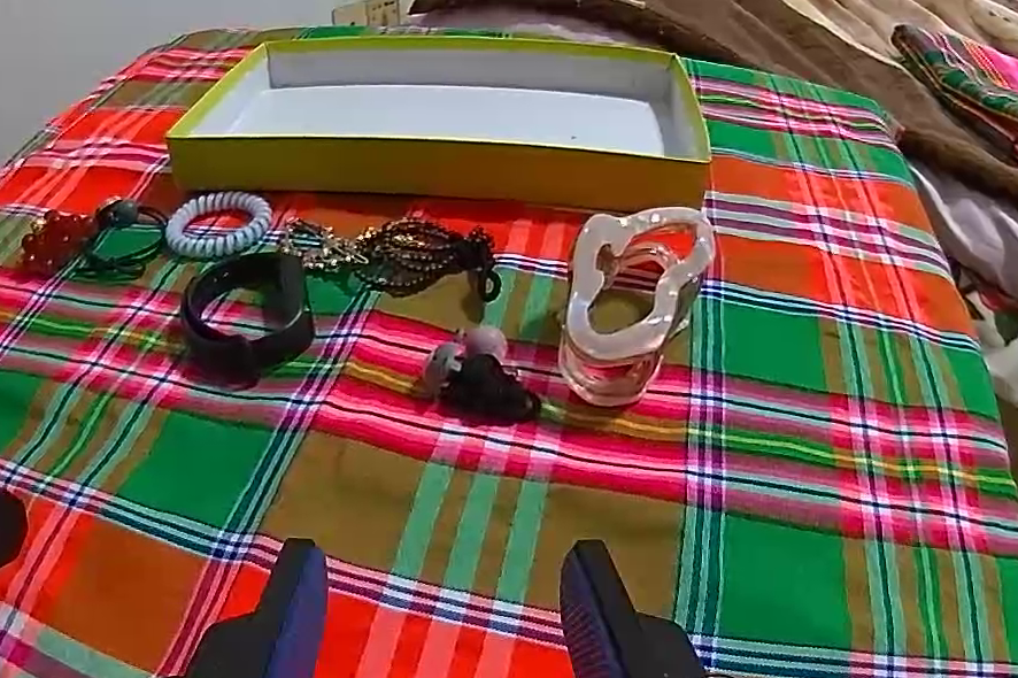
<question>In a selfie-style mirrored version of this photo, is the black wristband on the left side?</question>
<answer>no</answer>
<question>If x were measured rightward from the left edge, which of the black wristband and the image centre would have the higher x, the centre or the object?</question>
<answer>the centre</answer>
